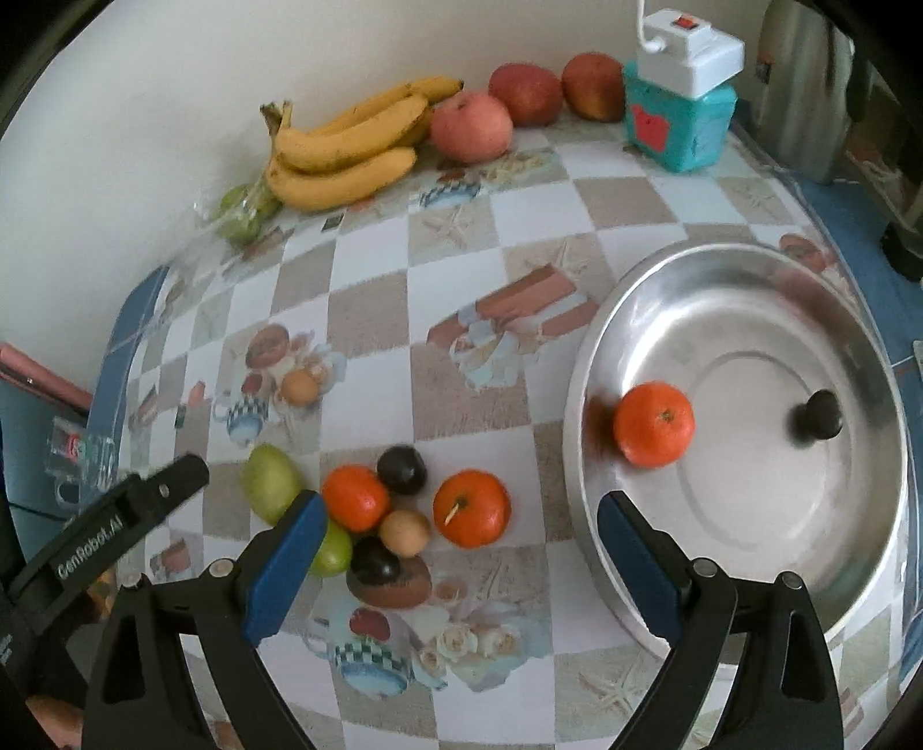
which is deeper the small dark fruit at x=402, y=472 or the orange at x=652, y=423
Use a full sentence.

Out of the small dark fruit at x=402, y=472 and the orange at x=652, y=423, the one further from the camera is the small dark fruit.

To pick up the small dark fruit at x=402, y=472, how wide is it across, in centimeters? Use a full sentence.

A gripper closing on the small dark fruit at x=402, y=472 needs an opening of about 2.3cm.

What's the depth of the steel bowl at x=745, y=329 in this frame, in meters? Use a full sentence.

Measured from the camera, the steel bowl at x=745, y=329 is 0.156m away.

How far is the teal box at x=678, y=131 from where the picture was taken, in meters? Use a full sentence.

The camera is separated from the teal box at x=678, y=131 by 0.169m.

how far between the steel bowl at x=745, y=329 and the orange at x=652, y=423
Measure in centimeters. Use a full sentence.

In the real scene, the steel bowl at x=745, y=329 and the orange at x=652, y=423 are separated by 10.4cm, point to point.

